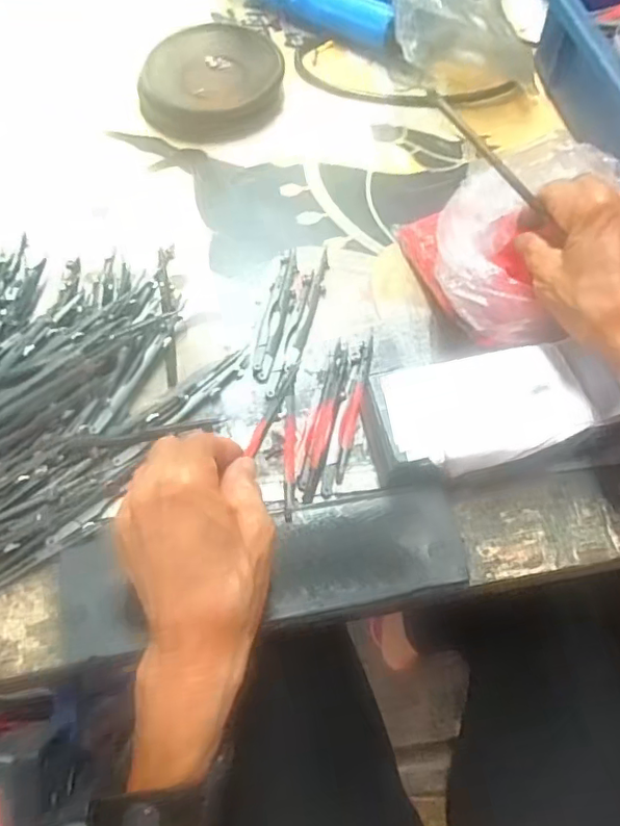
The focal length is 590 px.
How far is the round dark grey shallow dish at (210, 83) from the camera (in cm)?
49.9
